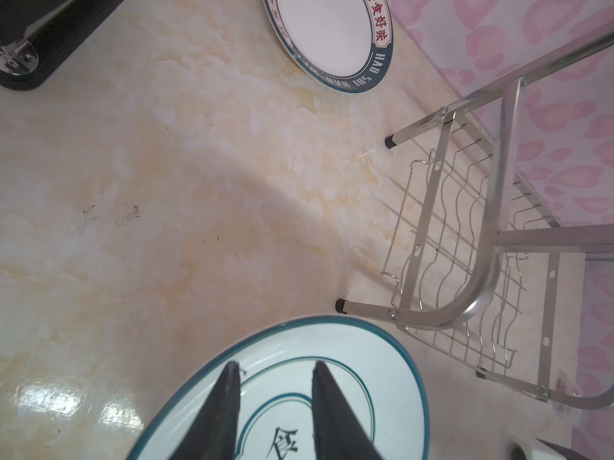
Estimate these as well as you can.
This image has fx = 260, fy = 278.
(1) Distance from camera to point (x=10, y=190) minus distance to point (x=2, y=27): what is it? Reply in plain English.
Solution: Taking point (x=2, y=27) as the reference, point (x=10, y=190) is farther away by 2.9 centimeters.
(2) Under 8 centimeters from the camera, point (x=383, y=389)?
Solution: no
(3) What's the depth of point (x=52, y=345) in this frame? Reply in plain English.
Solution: The range from the camera to point (x=52, y=345) is 16.8 centimeters.
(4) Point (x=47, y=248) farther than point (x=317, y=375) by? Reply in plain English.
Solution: The depth of point (x=47, y=248) exceeds that of point (x=317, y=375) by 8.5 centimeters.
